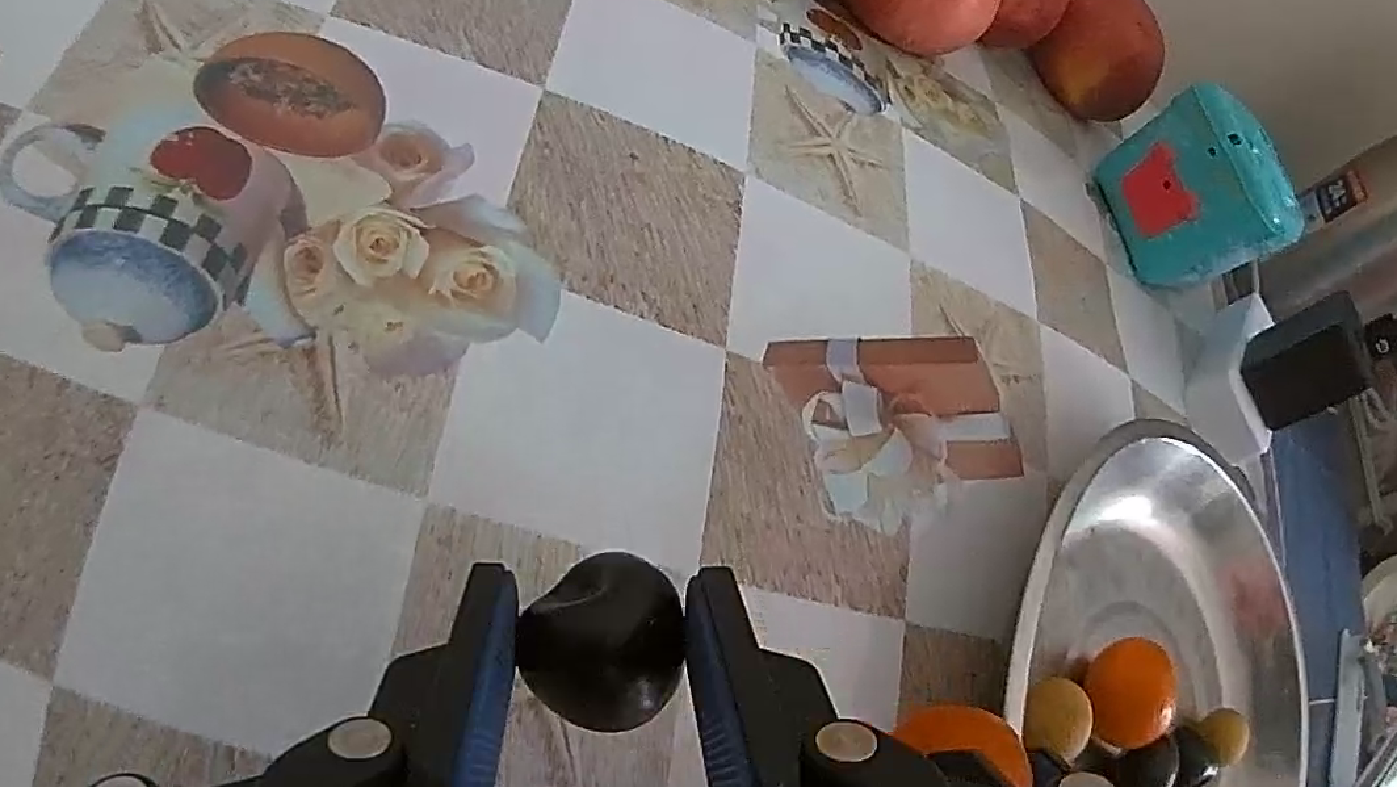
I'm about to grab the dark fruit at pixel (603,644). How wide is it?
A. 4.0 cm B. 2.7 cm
B
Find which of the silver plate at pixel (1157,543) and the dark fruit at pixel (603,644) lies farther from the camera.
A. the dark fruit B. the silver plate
B
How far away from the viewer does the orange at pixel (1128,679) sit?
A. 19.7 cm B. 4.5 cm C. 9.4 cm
A
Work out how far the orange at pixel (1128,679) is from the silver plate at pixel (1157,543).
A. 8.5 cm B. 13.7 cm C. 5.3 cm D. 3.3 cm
A
